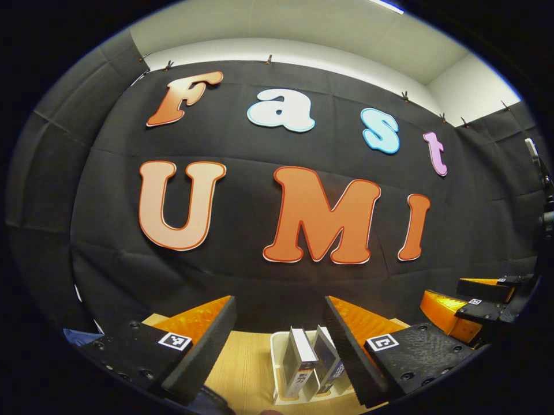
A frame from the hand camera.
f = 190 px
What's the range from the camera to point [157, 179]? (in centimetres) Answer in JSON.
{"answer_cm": 55.0}
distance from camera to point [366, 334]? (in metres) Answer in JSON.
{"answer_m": 0.072}
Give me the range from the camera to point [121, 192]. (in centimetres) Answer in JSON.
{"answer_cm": 52.7}
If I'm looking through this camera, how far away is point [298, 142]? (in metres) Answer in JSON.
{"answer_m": 0.597}
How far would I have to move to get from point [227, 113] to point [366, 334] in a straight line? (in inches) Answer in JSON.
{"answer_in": 29.3}
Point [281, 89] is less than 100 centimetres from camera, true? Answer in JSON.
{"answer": true}
